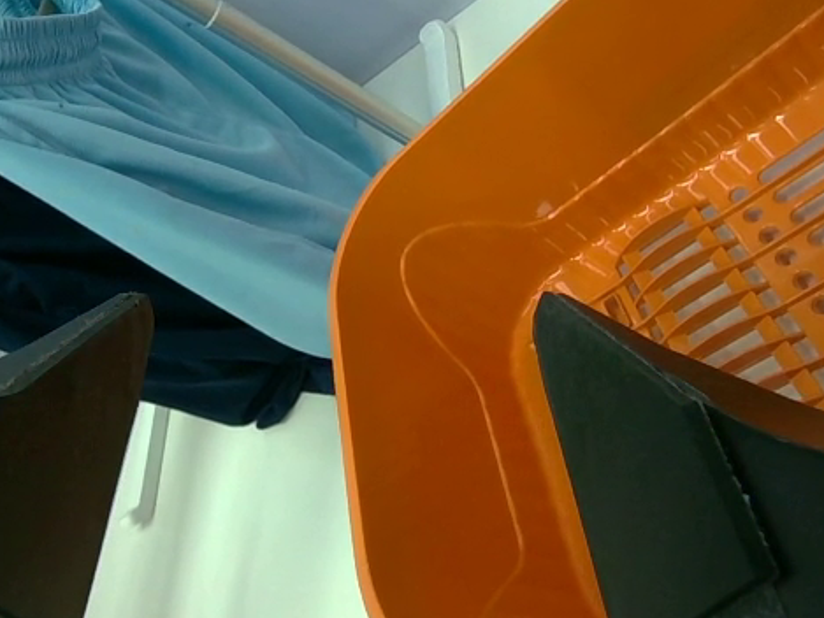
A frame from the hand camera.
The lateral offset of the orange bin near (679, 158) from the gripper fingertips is 196 millimetres to the right.
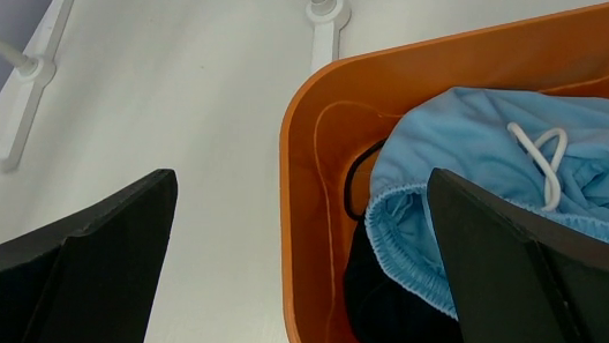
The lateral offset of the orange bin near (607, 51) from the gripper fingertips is 267 millimetres to the right.
